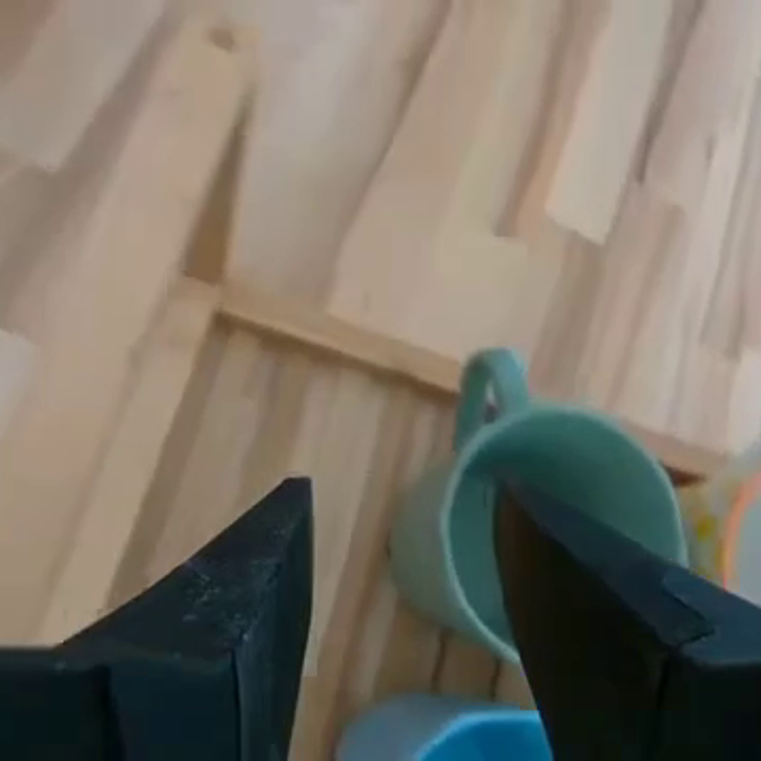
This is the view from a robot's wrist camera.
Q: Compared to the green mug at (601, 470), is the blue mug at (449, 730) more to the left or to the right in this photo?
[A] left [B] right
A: A
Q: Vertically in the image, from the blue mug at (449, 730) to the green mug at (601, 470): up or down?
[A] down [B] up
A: B
